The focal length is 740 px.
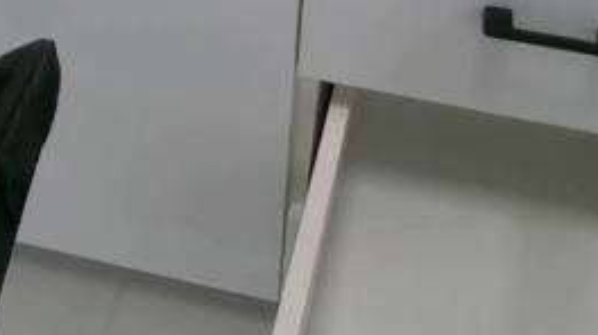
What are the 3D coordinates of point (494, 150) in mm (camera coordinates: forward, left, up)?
(807, -213, 20)

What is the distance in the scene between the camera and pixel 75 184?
851 mm

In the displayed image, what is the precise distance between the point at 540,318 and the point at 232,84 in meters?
0.361

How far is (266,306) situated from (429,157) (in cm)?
38.5

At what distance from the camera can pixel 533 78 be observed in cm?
57.7

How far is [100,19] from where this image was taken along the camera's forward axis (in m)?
0.630

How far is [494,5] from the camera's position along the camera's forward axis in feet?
1.739

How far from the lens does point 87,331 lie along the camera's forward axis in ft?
3.419

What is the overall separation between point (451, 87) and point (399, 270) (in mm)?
207

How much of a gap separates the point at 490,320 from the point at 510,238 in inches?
3.62

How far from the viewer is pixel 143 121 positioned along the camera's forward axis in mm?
730

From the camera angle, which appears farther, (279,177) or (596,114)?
(279,177)

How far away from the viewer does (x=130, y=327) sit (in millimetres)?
1046

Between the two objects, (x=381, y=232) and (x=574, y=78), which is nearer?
(x=574, y=78)

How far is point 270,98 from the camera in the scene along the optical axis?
0.662m

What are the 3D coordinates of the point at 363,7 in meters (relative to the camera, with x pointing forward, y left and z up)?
(0.558, -0.050, 0.123)

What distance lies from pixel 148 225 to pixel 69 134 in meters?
0.161

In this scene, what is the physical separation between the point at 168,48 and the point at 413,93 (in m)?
0.214

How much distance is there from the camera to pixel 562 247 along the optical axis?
751mm

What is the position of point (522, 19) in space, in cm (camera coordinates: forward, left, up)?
(53.5, -16.3, 10.9)

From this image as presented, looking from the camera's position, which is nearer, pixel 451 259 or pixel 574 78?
pixel 574 78
